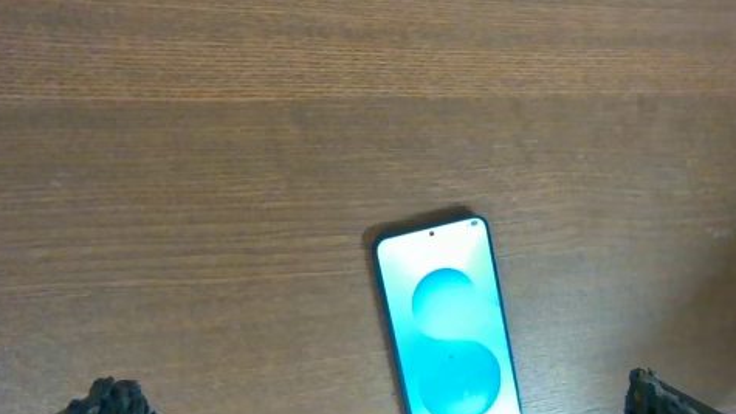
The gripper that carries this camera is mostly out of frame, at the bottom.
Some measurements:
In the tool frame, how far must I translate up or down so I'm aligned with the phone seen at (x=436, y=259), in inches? 3.2 in down
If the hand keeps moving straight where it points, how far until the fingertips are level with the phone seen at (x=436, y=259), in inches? roughly 7.9 in
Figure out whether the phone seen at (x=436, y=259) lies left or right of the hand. right
